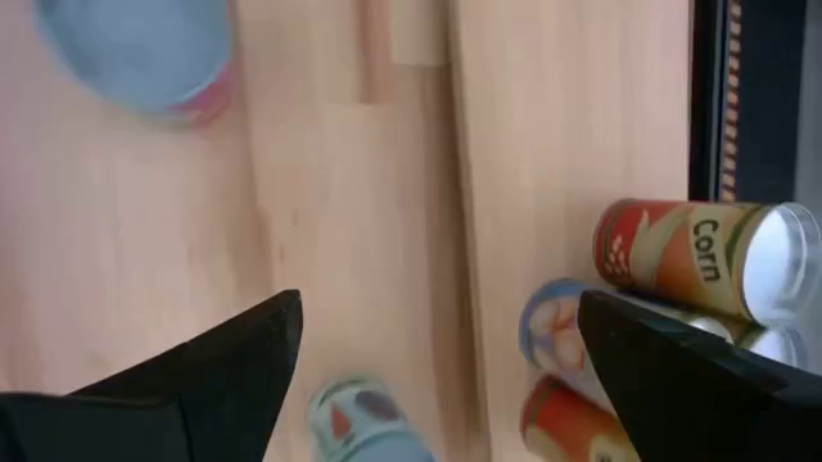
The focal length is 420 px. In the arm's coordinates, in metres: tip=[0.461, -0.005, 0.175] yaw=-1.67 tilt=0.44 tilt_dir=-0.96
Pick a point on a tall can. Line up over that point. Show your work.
Tall can: pixel (361, 427)
Where the gripper would land: (333, 242)
Offset right in the picture ≈ 0.005 m
Offset up in the picture ≈ -0.098 m
Picture right, in the arm's axes = (cos(yaw), sin(yaw)) = (cos(-1.67), sin(-1.67)) = (-0.099, -0.995)
Picture up, in the arm's axes = (-sin(yaw), cos(yaw)) = (0.995, -0.099)
Move = offset right · picture right + offset up · picture up = 0.005 · (-0.099, -0.995) + (-0.098) · (0.995, -0.099) = (-0.098, 0.005) m
Target = tip + move = (0.461, -0.005) + (-0.098, 0.005) = (0.363, 0.000) m
Distance to move = √((-0.098)² + 0.005²) = 0.098 m
Lined up already (within 0.02 m)? 0.098 ≥ 0.02, so no
